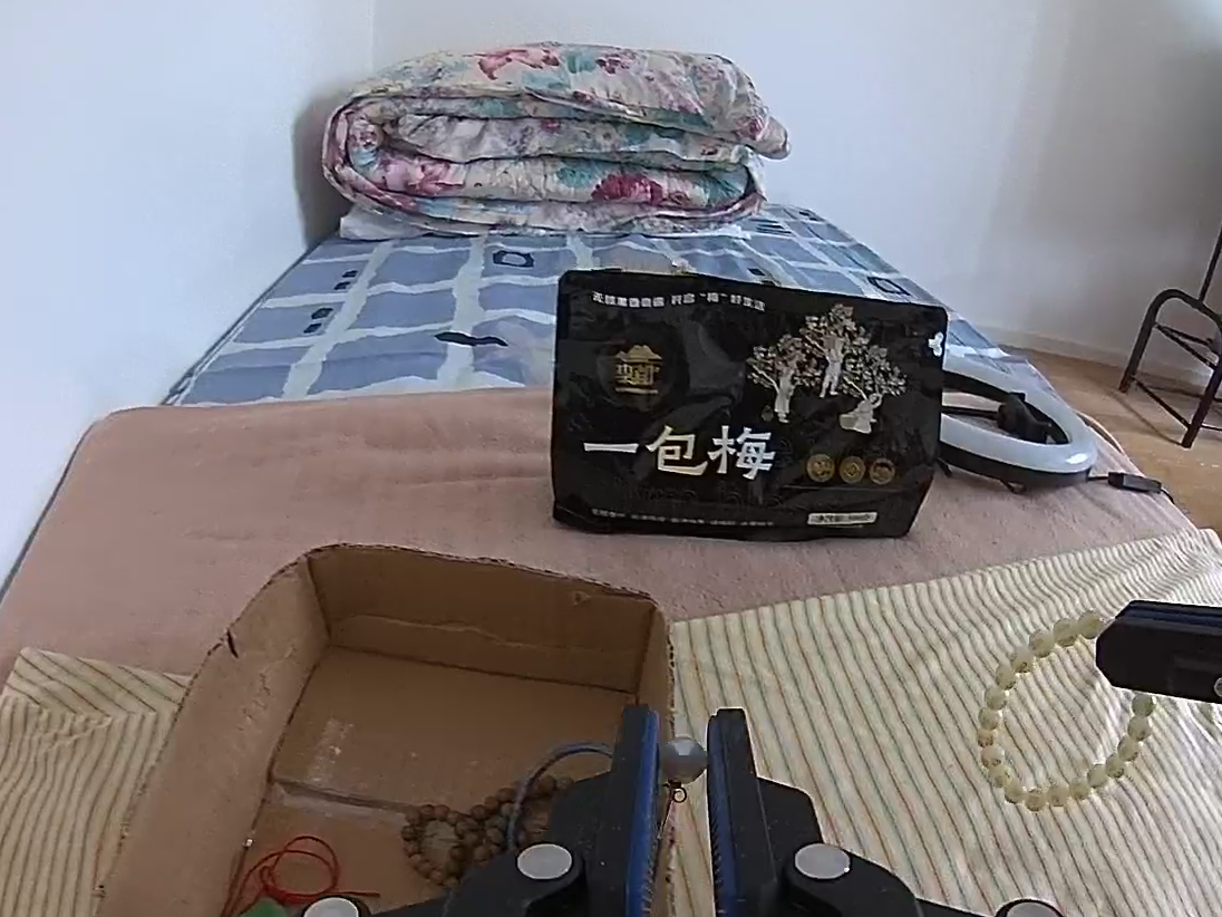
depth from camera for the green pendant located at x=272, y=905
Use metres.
That's 0.200 m.
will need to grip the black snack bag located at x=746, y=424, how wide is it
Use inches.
Best guess: 6.0 in.
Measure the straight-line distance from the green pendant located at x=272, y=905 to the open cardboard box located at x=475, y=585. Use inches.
It comes to 6.2 in.
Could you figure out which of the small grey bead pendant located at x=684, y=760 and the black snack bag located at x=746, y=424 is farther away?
The black snack bag, it's more distant.
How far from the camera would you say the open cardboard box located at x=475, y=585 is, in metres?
The camera is 0.281 m from the open cardboard box located at x=475, y=585.
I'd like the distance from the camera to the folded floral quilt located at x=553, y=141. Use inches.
Its depth is about 36.1 in.
